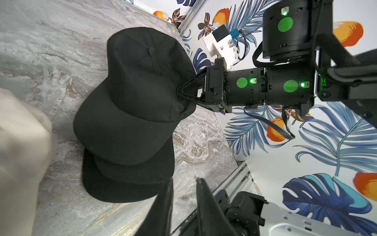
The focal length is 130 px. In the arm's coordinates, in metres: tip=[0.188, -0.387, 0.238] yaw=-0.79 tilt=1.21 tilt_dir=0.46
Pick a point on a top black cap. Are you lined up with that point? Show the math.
Top black cap: at (132, 92)
Where the gripper would land if it went straight down: (105, 202)
Offset right in the image ≈ -0.034 m (as if seen from straight overhead; perspective puts the point's pixel right of the landing spot)
Offset up in the image ≈ 0.136 m
Image right, in the arm's axes = (cos(yaw), sin(yaw)) = (cos(-0.79), sin(-0.79)) = (0.704, -0.710)
Image up, in the arm's axes = (-sin(yaw), cos(yaw)) = (0.710, 0.704)
Move = offset right · image right + offset up · image up = -0.034 · (0.704, -0.710) + 0.136 · (0.710, 0.704) = (0.073, 0.120) m
New position = tip + move = (0.188, -0.387) + (0.073, 0.120) = (0.261, -0.267) m
Distance to move = √(0.073² + 0.120²) = 0.140 m
Lined up (within 0.02 m)? 0.140 ≥ 0.02, so no
